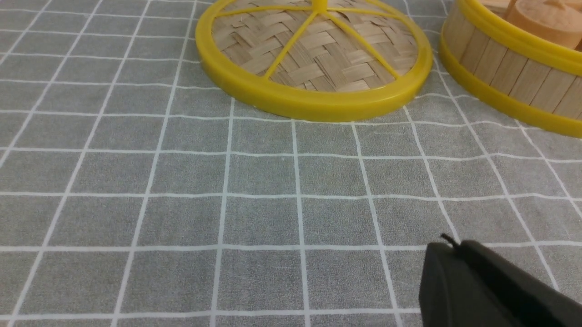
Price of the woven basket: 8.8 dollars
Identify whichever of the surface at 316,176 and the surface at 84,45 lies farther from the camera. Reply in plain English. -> The surface at 84,45 lies farther out.
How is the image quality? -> Fairly clear, slightly soft
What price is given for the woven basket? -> The woven basket is priced at 8.8 dollars.
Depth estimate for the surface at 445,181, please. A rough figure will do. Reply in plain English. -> Looks like 11in.
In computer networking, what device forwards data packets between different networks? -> A router
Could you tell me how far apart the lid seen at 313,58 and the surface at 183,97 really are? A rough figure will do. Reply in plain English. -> Around 4in, point to point.
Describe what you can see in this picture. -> A round woven lid with a yellow rim lies on a grey cloth with a white grid pattern, beside a yellow-rimmed container holding something orange-brown, with a dark gripper part at the lower right.
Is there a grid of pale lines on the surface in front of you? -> Yes, pale lines form a grid across the grey surface.
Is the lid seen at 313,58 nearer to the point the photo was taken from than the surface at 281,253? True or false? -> false
